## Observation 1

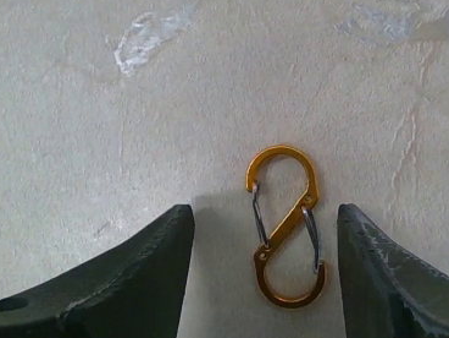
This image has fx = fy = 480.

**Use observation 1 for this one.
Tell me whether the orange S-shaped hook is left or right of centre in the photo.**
right

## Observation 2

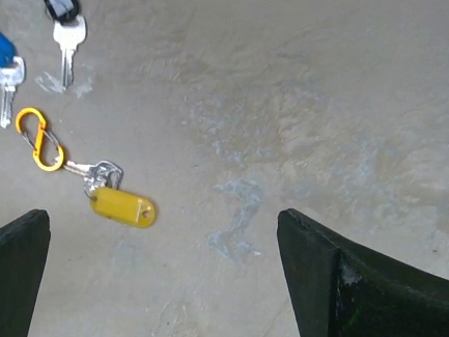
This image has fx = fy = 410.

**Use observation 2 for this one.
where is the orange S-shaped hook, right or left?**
left

